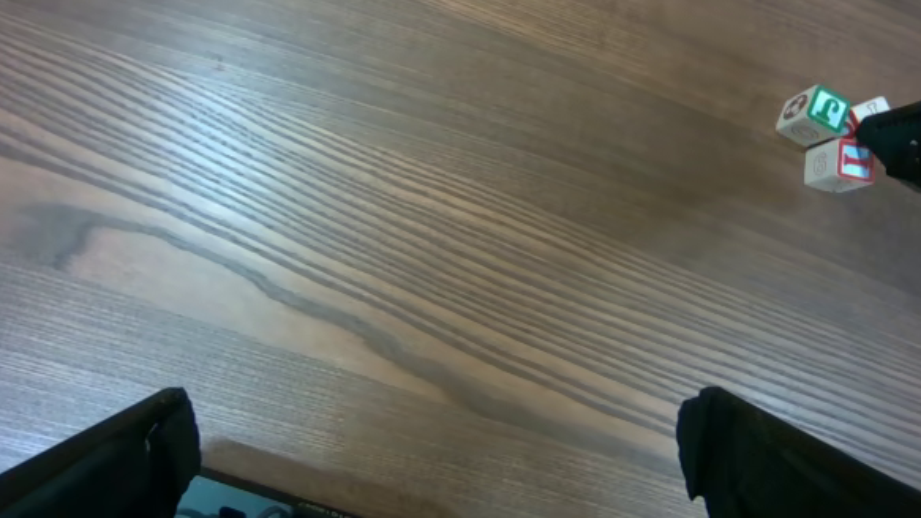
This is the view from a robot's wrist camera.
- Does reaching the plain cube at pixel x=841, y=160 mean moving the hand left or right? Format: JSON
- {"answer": "right"}
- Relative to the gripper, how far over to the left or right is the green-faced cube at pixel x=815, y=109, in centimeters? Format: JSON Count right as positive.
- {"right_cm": 26.7}
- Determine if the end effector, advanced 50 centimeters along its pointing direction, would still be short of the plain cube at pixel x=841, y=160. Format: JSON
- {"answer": false}
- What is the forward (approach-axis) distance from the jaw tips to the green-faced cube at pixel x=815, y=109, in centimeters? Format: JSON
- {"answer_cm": 30.0}
